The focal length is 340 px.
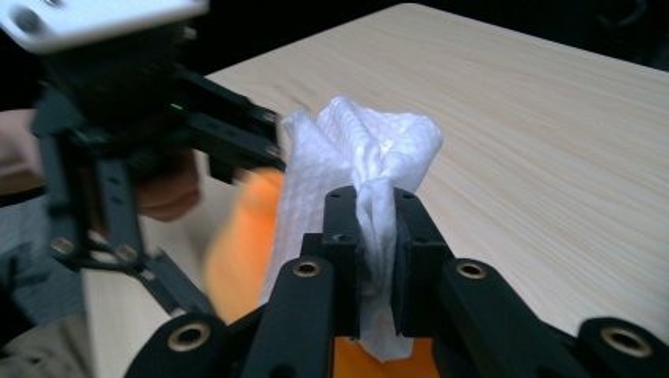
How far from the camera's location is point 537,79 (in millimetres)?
401

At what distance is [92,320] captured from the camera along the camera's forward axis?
244 millimetres

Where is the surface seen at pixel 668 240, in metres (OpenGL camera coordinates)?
(0.229, -0.035, -0.234)

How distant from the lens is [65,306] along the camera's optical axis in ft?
3.433

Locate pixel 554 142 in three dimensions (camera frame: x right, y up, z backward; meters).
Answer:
(0.207, 0.044, -0.319)

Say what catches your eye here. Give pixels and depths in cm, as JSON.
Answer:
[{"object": "crumpled white paper wipe", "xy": [371, 169], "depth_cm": 10.5}]

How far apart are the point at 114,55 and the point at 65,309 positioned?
4.041ft

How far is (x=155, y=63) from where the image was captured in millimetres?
155

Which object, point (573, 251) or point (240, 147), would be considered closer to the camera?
point (240, 147)

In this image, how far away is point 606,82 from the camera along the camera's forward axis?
38.1cm

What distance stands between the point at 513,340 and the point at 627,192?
300 millimetres

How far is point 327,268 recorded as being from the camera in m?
0.067

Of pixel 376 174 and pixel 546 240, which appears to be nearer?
pixel 376 174

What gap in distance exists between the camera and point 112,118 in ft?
0.520

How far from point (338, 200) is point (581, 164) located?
0.972 ft

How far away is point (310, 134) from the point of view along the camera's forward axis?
12.2cm

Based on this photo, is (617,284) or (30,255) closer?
(617,284)

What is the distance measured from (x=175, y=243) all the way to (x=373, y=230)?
0.247m
